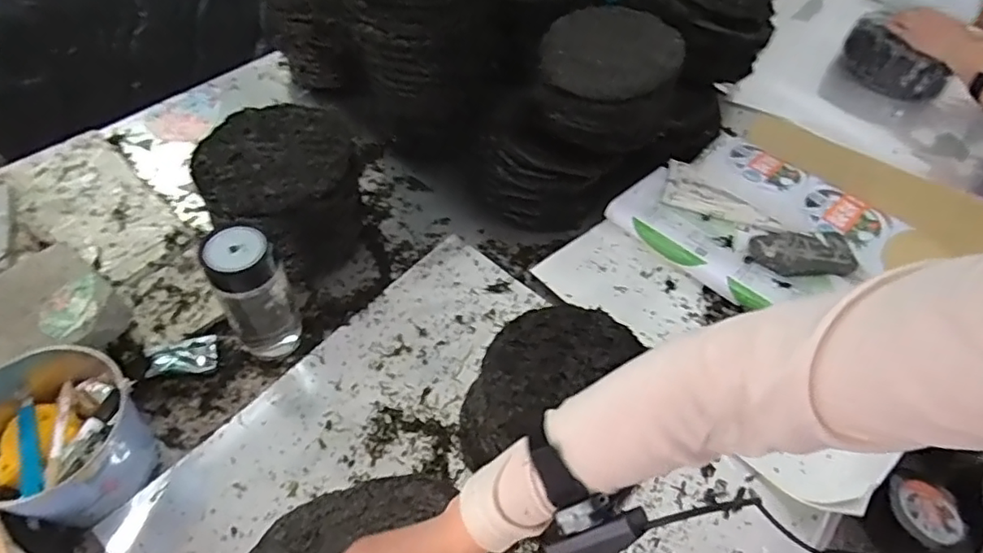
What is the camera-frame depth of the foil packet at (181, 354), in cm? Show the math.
Edge pixels: (145, 355), (218, 349)
Real size across the line of sight ≈ 8.8 cm
Size in pixels = sqrt((218 - 145)^2 + (355 - 349)^2) = 73 px
Focal length ≈ 580 px
Distance from the camera = focal length * real size / size in pixels = 580 * 8.8 / 73 = 69.9 cm
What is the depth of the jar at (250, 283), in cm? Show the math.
Edge pixels: (222, 226), (287, 356)
Real size across the line of sight ≈ 16.7 cm
Size in pixels = sqrt((287 - 222)^2 + (356 - 226)^2) = 145 px
Distance from the camera = focal length * real size / size in pixels = 580 * 16.7 / 145 = 66.8 cm
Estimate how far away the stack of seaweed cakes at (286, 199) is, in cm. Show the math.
Edge pixels: (293, 103), (293, 281)
Real size across the line of sight ≈ 24.2 cm
Size in pixels = 281 - 103 = 178 px
Distance from the camera = focal length * real size / size in pixels = 580 * 24.2 / 178 = 78.9 cm
